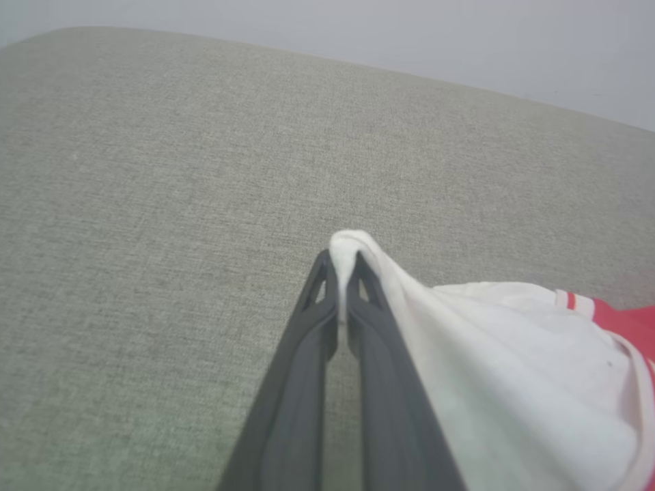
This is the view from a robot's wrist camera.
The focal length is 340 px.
Which is farther from the spot the photo was taken from, the pale wall located at [534, 47] or the spot at [81, 270]? Tell me briefly.
Answer: The pale wall located at [534, 47] lies farther out.
Which is farther from the spot the photo was taken from, the spot at [40, 356] or the spot at [266, 213]? Tell me briefly.
Answer: The spot at [266, 213] lies farther out.
Which is farther from the spot the photo was taken from, the spot at [443, 108] or the spot at [256, 197]? Tell me briefly.
Answer: The spot at [443, 108] lies farther out.
Which is farther from the spot the photo was taken from, the spot at [203, 138] or the spot at [228, 80]? Tell me briefly.
Answer: The spot at [228, 80] lies farther out.
what is distance between the spot at [443, 108] and the pale wall located at [534, 47]
Tell me briefly.
Answer: It comes to 32.0 centimetres.
How far from the spot at [228, 80] is the spot at [81, 270]? Tell me briefly.
Answer: Close to 20.2 centimetres.
